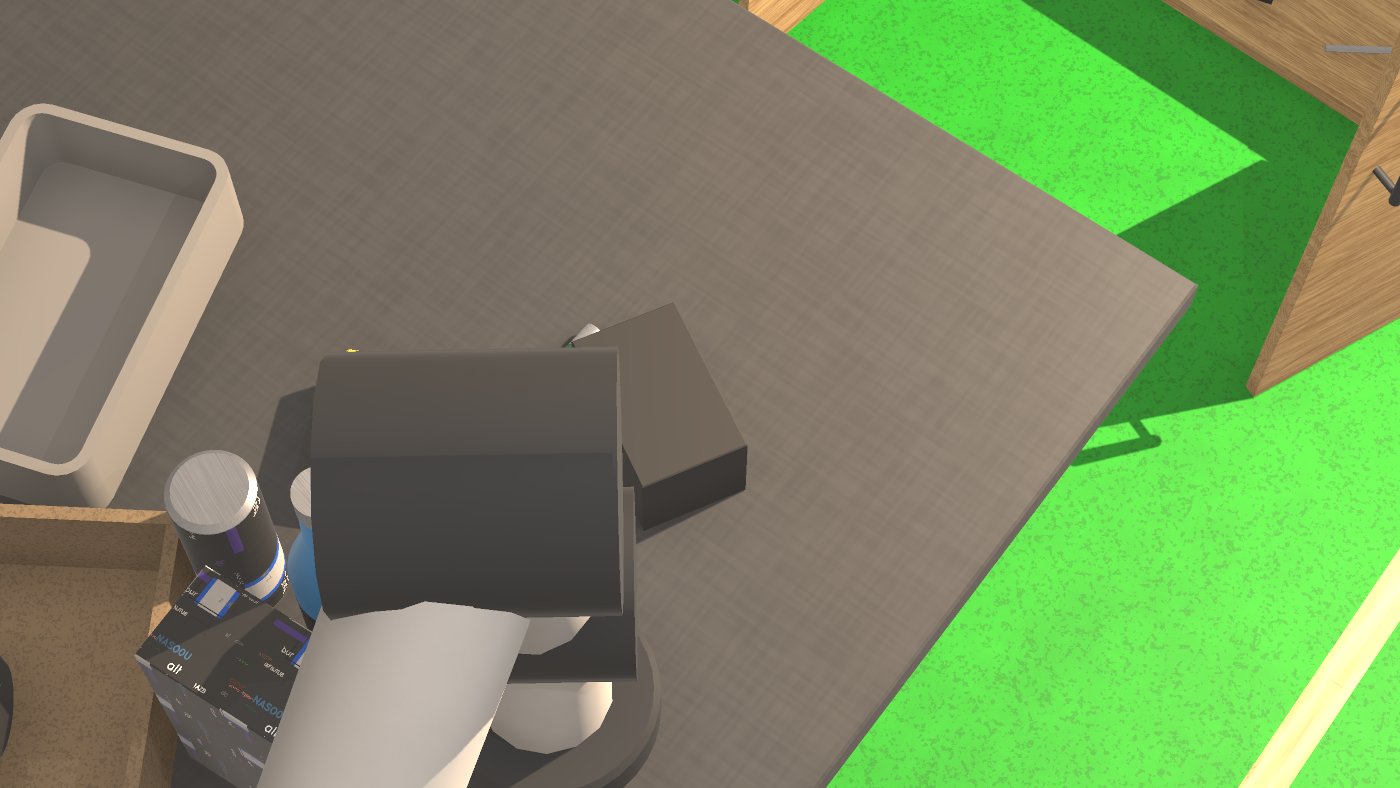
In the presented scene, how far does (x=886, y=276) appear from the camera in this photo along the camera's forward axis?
5.284 feet

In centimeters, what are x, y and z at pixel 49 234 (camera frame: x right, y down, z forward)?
(-43.0, -10.5, 161.9)

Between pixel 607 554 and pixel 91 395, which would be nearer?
pixel 607 554

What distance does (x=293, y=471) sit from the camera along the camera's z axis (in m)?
1.54

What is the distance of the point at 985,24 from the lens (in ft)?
8.70

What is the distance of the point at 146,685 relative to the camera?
139.8 centimetres

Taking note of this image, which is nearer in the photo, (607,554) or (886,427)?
(607,554)

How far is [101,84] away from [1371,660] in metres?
0.93

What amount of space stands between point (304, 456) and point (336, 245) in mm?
155

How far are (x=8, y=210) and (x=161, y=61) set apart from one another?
0.518 feet

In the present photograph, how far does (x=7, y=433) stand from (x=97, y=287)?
0.380ft

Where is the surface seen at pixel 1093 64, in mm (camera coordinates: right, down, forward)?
(422, -353, 2627)

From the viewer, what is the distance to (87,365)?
5.166 feet

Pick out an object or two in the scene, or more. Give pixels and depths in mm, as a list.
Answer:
- box [671,419]: 1490 mm
- can [227,523]: 1382 mm

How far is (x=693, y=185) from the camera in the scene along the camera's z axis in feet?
5.39

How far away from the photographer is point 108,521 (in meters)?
1.45

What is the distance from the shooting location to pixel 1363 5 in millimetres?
2642

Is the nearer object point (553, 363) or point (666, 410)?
point (553, 363)
